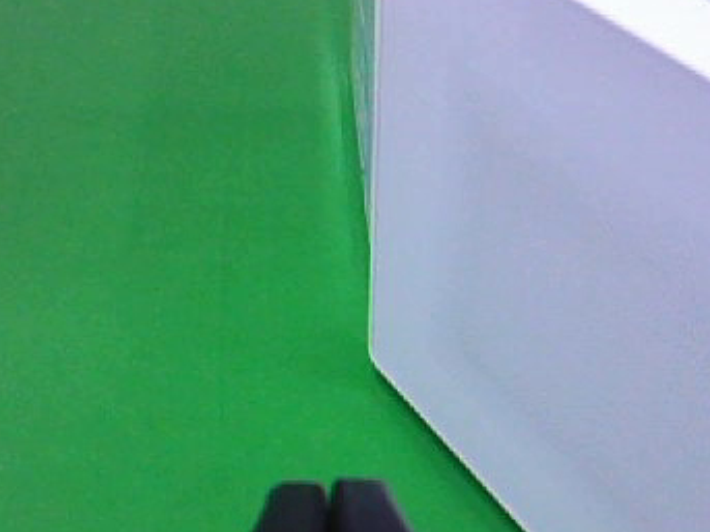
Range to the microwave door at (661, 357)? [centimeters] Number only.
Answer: 34.4
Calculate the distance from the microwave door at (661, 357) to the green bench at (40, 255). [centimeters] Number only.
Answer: 39.3
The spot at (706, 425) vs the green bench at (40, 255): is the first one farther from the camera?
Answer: no
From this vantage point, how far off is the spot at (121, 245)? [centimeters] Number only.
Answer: 61.5
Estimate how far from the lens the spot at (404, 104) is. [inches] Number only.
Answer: 16.5
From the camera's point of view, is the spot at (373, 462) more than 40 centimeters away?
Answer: yes
